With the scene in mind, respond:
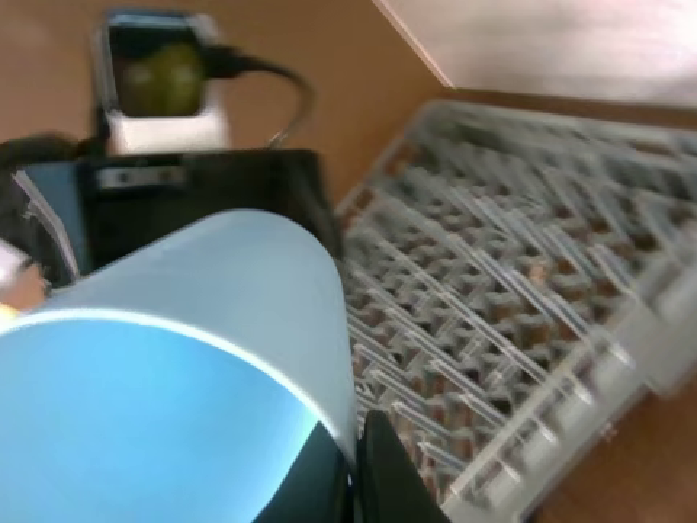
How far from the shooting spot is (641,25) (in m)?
0.457

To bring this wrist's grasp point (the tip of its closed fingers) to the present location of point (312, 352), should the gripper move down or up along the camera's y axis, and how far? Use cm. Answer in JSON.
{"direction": "up", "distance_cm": 1.7}

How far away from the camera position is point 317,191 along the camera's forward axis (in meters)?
0.230

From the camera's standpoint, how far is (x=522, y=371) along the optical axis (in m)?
0.448

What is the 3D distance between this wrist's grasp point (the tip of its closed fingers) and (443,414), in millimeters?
430

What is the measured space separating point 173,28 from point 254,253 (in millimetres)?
158

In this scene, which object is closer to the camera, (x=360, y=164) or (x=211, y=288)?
(x=211, y=288)

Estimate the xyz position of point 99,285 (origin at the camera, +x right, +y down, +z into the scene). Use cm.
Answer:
(-4.3, 0.4, 8.2)

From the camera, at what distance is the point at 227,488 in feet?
0.402

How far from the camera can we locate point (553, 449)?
1.143 feet

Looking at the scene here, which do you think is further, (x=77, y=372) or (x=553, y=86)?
(x=553, y=86)

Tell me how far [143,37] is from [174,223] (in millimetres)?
87

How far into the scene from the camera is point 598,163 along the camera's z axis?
473mm

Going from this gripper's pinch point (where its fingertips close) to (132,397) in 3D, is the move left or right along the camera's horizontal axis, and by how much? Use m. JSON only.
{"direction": "left", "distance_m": 0.057}

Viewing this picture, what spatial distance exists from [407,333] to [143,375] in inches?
19.19

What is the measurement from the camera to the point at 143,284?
83 mm

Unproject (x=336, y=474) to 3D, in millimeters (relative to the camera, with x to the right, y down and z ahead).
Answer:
(-2, 30, 67)

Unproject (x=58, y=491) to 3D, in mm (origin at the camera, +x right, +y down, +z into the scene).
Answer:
(-64, 51, 104)

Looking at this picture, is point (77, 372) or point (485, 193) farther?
point (485, 193)

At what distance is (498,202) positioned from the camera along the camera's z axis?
0.590 metres

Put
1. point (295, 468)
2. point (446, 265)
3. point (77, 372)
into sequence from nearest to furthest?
point (295, 468), point (77, 372), point (446, 265)

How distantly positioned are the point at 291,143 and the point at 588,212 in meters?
0.535

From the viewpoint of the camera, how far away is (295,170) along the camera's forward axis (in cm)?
24.0

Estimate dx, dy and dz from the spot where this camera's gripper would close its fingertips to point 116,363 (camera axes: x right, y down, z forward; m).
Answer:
(-0.059, -0.009, 0.024)

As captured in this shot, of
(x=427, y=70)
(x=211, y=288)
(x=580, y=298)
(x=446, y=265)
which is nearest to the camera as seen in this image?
(x=211, y=288)

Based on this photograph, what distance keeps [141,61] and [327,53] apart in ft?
2.204

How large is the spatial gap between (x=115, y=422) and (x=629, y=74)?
0.612m
